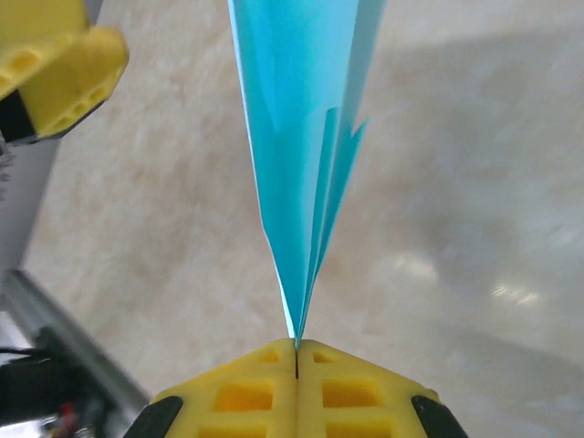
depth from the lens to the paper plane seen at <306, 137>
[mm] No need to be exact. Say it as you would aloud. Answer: ninety-eight millimetres
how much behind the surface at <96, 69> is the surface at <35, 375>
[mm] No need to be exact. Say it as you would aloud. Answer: two hundred one millimetres
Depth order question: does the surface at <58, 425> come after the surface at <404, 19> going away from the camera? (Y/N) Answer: Y
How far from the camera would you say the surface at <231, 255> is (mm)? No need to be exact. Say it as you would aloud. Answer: two hundred ninety-five millimetres
